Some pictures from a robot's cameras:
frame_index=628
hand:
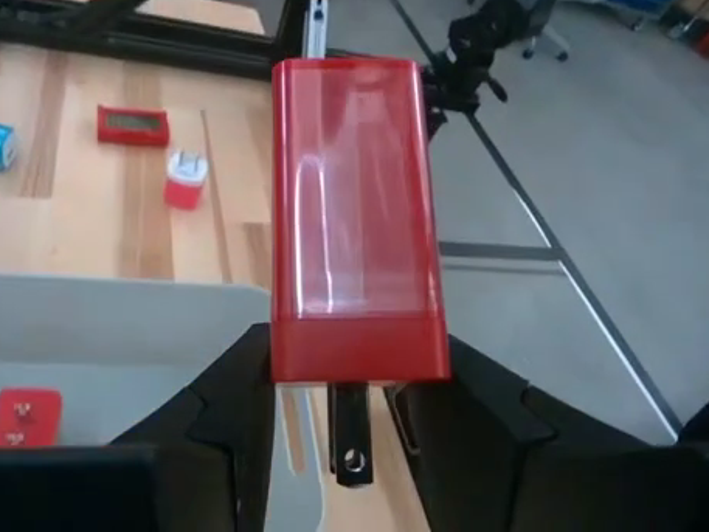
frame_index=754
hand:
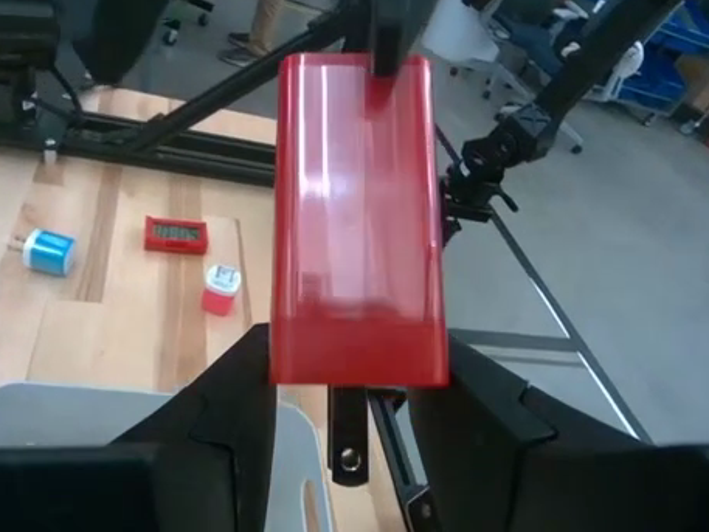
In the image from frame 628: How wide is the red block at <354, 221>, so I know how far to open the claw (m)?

approximately 0.026 metres

